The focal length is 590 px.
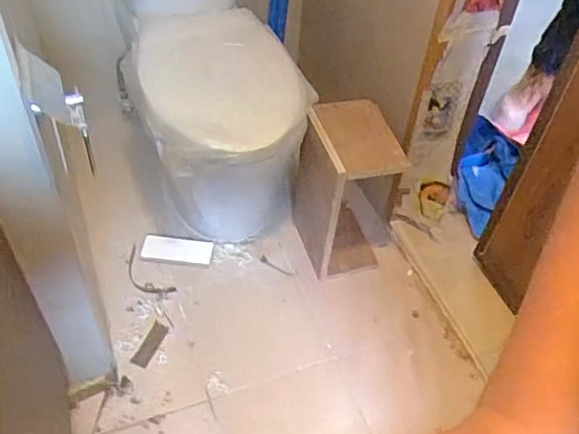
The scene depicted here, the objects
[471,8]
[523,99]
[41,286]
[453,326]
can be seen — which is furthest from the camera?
[523,99]

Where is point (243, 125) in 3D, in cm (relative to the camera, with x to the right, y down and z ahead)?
(-10.6, -20.9, 133.9)

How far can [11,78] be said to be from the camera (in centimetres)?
76.8

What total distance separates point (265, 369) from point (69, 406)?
16.90 inches

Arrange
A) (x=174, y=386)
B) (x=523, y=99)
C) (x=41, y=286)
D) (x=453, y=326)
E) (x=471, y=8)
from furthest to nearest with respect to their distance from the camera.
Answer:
(x=523, y=99) > (x=453, y=326) > (x=174, y=386) > (x=471, y=8) > (x=41, y=286)

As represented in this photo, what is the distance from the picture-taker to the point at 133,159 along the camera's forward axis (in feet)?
6.29

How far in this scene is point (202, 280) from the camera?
1.51m

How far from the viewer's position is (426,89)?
130.4 cm

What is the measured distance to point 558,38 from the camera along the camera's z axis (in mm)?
1736

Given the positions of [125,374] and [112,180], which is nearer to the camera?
[125,374]

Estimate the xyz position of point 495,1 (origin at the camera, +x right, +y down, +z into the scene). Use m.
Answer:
(0.408, -0.427, 1.163)

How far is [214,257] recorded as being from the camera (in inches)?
61.29

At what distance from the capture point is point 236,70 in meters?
1.33

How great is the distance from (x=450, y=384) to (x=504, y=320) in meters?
0.23

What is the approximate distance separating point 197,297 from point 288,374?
1.002 ft

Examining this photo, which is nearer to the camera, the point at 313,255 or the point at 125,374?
the point at 125,374

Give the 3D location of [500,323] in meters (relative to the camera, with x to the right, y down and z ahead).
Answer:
(0.521, 0.261, 1.447)

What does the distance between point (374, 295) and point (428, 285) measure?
14.5cm

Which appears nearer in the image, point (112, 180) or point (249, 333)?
point (249, 333)

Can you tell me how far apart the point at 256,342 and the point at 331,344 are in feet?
0.59

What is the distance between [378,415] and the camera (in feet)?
4.29

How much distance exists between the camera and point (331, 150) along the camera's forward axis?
1.22 metres

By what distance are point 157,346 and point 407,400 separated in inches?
23.27
